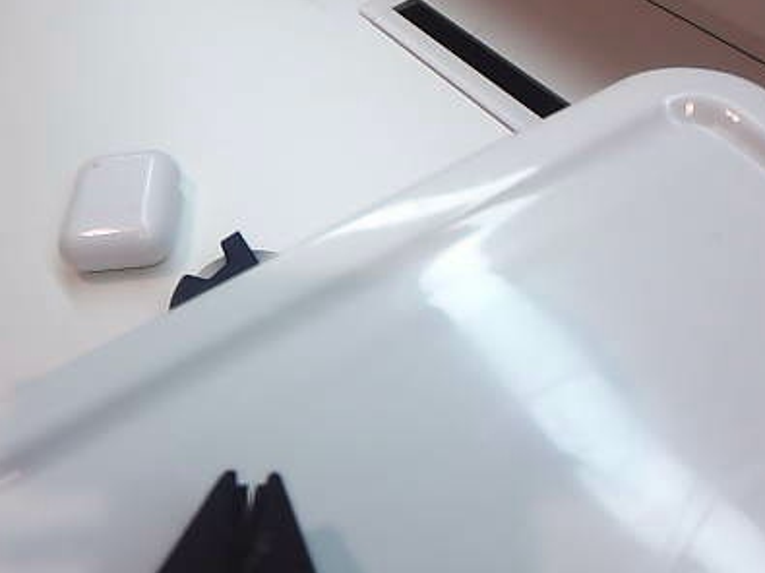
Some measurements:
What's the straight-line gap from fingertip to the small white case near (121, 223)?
around 25.6 cm
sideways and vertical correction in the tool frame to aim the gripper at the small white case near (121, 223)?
left: 7.9 cm, down: 11.4 cm
